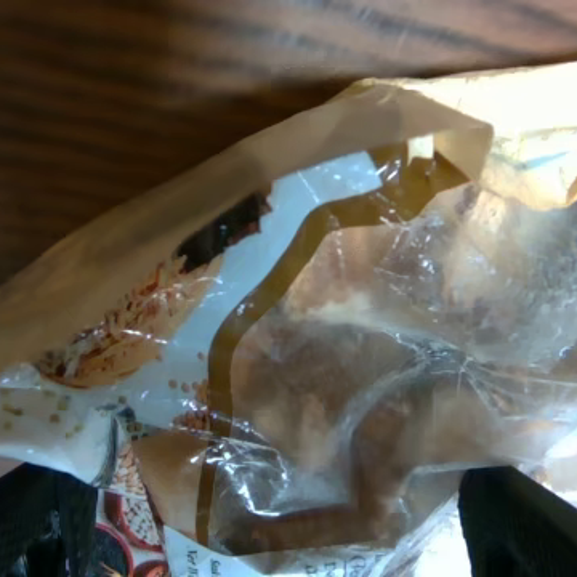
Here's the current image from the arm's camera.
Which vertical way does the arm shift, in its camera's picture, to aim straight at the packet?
up
